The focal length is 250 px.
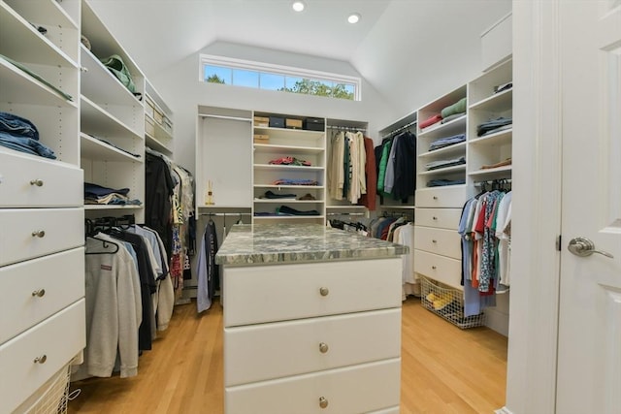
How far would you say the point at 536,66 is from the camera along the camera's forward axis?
113cm

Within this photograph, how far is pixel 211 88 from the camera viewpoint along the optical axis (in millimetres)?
3102

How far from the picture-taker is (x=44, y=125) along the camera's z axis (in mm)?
1243

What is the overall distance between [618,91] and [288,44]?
3.04 metres

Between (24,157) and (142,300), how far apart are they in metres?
1.10

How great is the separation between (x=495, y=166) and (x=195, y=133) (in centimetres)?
305

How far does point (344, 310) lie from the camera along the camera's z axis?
94cm

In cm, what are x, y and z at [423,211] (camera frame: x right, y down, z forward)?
(120, 5, 269)

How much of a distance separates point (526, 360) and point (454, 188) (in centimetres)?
146

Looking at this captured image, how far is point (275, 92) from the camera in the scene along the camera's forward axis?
330 cm

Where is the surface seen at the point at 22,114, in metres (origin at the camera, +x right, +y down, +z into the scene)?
(-1.37, -0.44, 1.21)

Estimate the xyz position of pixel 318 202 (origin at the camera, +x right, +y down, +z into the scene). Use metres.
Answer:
(0.10, -0.06, 3.09)

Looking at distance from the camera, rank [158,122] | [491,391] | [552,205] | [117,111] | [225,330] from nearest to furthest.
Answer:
[225,330] → [552,205] → [491,391] → [117,111] → [158,122]

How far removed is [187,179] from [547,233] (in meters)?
2.88

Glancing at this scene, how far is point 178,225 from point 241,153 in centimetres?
114

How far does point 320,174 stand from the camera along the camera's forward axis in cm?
324

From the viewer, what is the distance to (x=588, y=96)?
981mm

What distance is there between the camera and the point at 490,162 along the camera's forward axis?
2.25 m

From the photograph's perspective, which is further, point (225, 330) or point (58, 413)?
point (58, 413)

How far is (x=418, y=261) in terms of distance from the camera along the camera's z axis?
2.75 meters

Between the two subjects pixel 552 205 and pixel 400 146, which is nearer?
pixel 552 205

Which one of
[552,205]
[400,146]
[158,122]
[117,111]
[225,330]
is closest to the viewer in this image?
[225,330]
